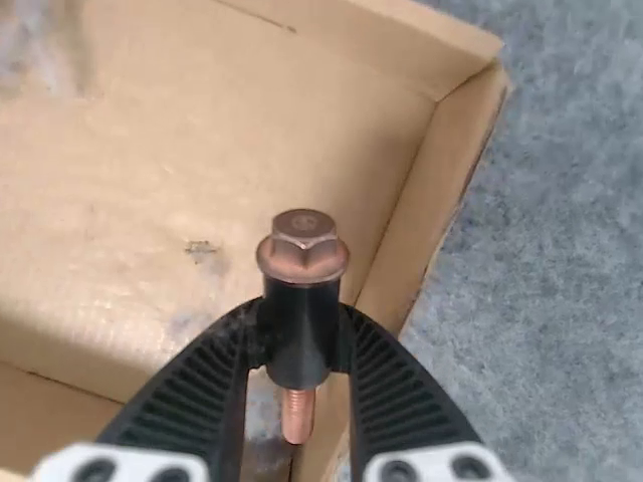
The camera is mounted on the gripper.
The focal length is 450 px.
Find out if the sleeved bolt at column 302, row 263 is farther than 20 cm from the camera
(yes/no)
no
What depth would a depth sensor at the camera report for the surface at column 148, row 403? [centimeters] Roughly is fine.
about 9 cm
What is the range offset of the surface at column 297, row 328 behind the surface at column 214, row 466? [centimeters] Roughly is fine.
about 3 cm
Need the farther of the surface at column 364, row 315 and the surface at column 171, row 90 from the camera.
the surface at column 171, row 90
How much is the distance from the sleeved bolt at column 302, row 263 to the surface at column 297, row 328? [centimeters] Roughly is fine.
about 2 cm
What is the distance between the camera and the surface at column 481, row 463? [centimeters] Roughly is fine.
about 8 cm
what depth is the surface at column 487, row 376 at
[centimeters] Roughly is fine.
about 17 cm
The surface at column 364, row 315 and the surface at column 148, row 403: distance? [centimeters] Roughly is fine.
about 6 cm
